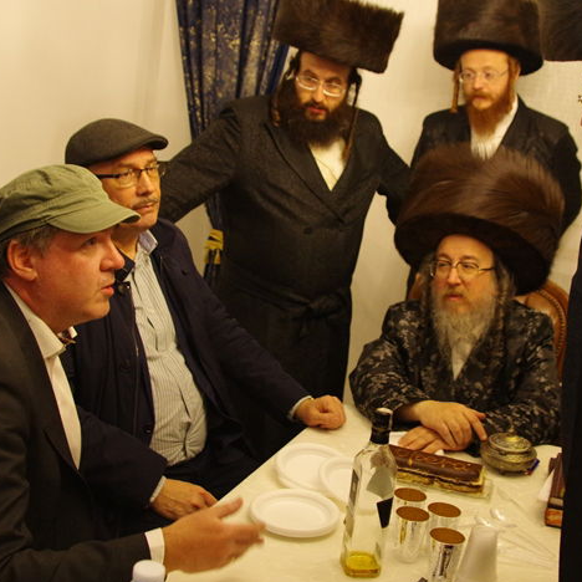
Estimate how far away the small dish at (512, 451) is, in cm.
197.2
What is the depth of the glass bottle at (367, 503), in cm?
146.9
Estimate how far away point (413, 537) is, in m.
1.517
